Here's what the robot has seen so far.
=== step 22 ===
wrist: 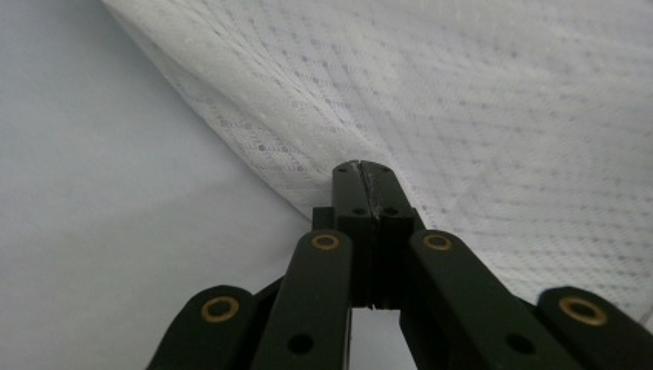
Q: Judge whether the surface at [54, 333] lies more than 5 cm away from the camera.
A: Yes
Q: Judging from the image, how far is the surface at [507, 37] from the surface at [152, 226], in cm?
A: 20.1 cm
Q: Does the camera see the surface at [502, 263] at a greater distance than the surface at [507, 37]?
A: No
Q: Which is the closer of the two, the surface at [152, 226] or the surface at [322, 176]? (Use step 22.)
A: The surface at [152, 226]
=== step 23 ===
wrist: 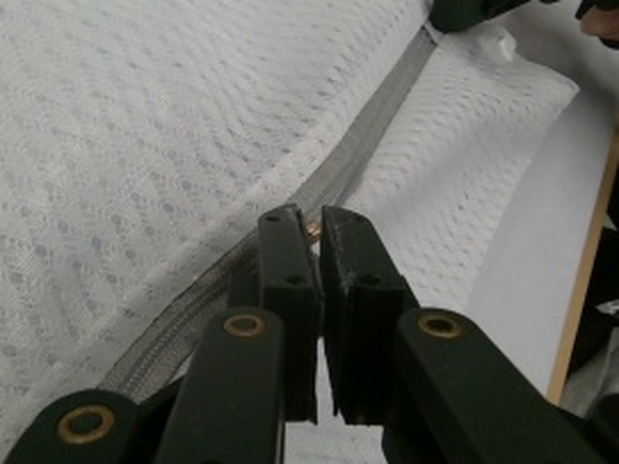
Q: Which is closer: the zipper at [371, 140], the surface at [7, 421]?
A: The surface at [7, 421]
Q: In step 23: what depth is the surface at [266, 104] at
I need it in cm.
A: 16.7 cm
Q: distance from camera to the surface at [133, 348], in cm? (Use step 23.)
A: 11.0 cm
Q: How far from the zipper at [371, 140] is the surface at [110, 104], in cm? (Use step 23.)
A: 9.8 cm
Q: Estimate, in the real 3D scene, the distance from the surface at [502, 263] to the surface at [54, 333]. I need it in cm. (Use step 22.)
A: 17.4 cm
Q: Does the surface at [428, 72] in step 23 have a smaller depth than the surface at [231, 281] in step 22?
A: No
